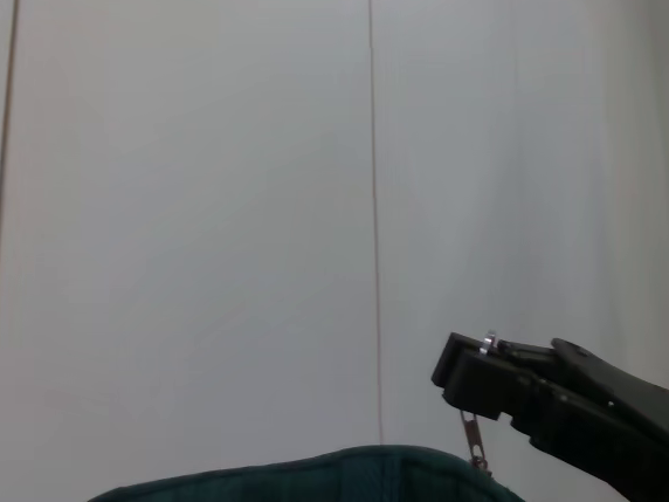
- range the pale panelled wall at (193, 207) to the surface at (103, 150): 0.082 m
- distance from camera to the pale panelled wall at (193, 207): 0.541 m
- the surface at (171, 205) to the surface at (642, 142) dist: 1.268 m
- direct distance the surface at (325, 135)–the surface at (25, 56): 0.297 m
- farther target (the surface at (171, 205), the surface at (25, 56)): the surface at (171, 205)
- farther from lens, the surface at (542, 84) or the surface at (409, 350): the surface at (542, 84)
